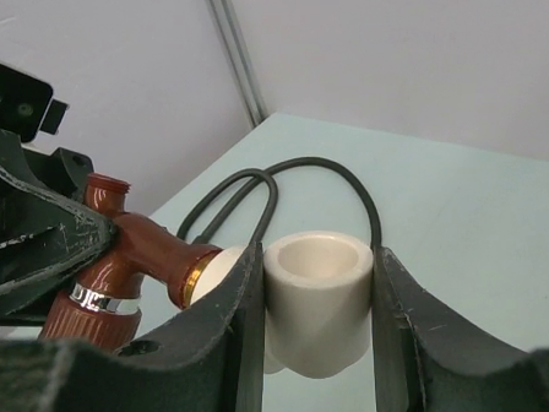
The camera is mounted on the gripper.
Check whether the distance from the camera to the white elbow fitting seen at column 315, row 299 exceeds 60mm. Reply YES or NO.

YES

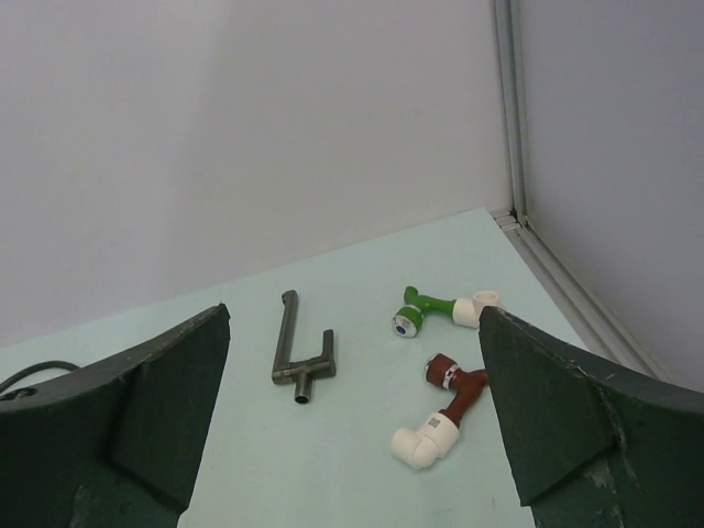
Check whether the distance from the camera to the faucets seen at column 303, row 372 exceeds 300mm. Reply YES or NO.

YES

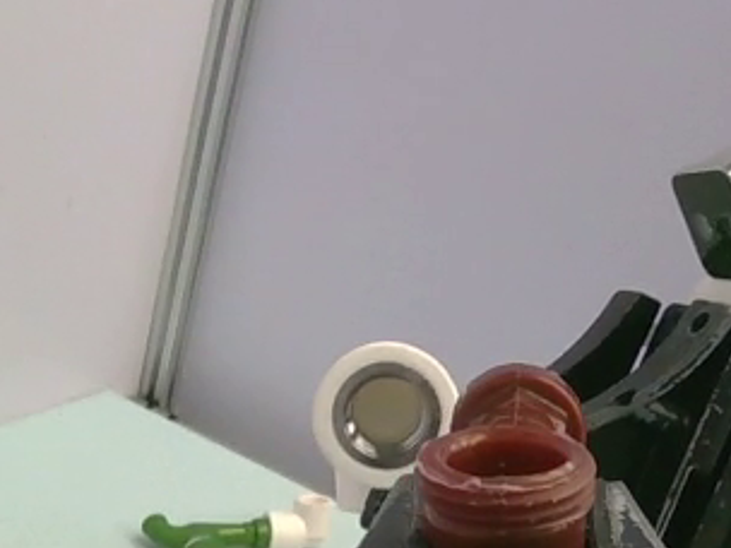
Check whether the distance from the camera to pixel column 306, row 22 exceeds 2000mm. Reply YES or NO.

NO

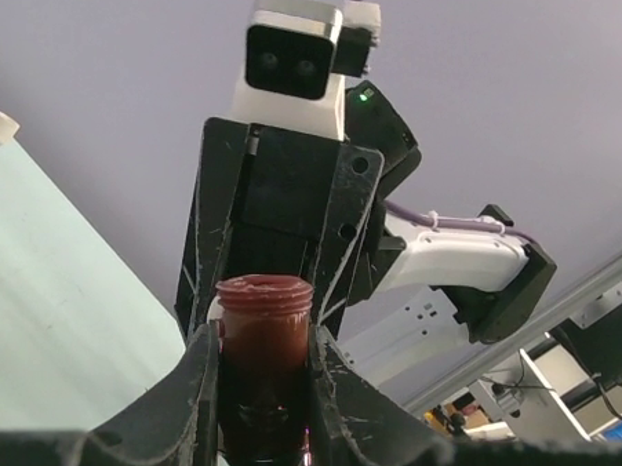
Check whether the distance from the camera to the faucet seen at column 264, row 310 exceeds 70mm. Reply YES or NO.

YES

